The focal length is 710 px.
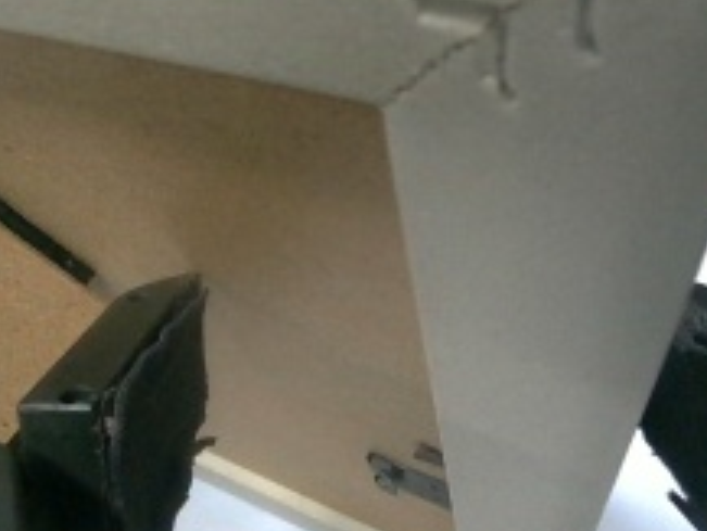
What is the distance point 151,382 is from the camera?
0.260ft

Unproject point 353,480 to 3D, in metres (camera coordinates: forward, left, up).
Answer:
(0.181, 0.000, -0.056)

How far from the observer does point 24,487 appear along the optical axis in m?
0.07

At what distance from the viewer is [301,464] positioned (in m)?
0.19

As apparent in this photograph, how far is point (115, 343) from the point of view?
0.265 feet

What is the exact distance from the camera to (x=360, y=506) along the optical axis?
195mm

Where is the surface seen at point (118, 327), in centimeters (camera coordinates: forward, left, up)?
(8.4, 2.8, -0.7)

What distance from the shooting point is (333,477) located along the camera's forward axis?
186mm

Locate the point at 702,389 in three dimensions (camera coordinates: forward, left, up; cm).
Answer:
(8.5, -4.2, -1.5)

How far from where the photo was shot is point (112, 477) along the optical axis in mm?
70

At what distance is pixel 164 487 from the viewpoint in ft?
0.27

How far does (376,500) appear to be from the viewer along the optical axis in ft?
0.60
